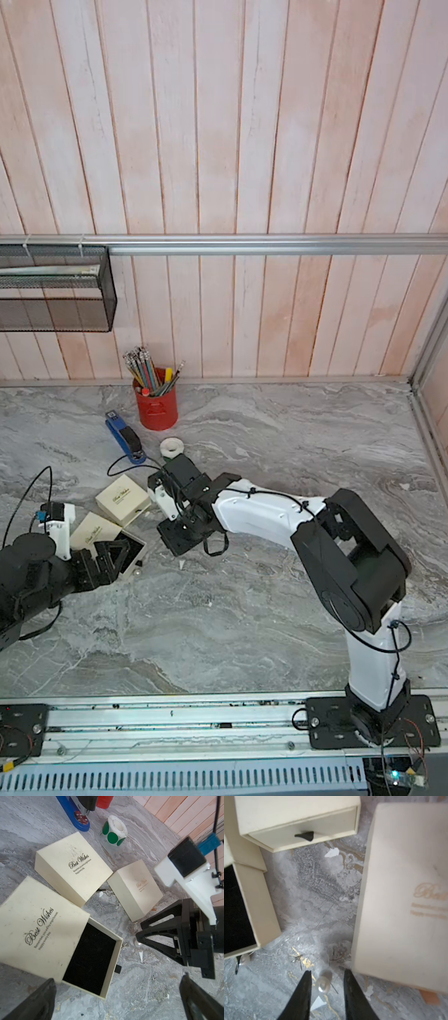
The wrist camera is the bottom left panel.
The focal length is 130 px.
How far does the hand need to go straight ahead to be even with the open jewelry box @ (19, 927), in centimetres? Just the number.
3.4
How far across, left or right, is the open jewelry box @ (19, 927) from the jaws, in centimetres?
left by 9.0
